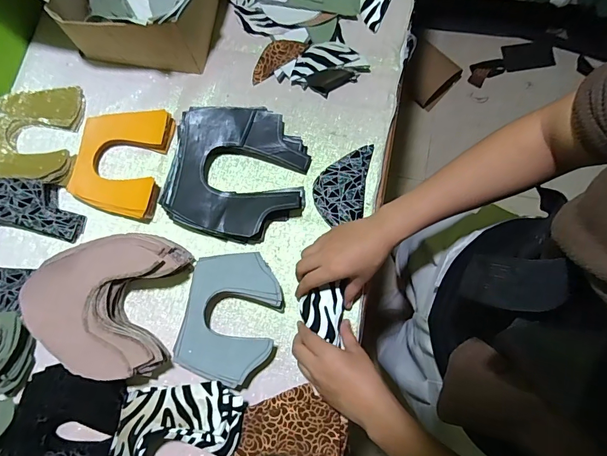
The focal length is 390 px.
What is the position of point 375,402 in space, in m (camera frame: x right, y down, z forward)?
(0.074, 0.180, 0.403)

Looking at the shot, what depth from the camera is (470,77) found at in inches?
51.75

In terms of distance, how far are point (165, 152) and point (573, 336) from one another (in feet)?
1.748

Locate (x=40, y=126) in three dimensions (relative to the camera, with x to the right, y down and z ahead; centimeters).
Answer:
(-40.4, -15.5, 58.9)

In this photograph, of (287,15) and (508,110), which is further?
(508,110)

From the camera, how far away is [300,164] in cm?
55.3

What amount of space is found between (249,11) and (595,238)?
58.3 centimetres

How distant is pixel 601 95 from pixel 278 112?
1.303 feet

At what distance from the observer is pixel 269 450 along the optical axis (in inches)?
18.01

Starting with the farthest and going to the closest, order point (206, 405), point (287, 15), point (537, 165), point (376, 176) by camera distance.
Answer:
point (287, 15)
point (376, 176)
point (206, 405)
point (537, 165)

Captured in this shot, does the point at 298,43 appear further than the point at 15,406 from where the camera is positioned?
Yes

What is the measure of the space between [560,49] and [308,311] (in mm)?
1375

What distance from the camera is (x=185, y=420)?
449 millimetres

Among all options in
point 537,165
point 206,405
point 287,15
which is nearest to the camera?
point 537,165

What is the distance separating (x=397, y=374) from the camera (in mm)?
607

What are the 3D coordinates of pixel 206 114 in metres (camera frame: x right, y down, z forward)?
(-0.138, -0.160, 0.548)

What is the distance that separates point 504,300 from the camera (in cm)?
27.0

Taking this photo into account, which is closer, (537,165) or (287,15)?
(537,165)

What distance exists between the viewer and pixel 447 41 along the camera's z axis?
1.384 metres

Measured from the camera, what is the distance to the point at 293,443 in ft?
1.506

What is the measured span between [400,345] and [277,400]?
0.880ft

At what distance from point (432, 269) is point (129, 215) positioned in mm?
426

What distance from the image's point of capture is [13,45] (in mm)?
606
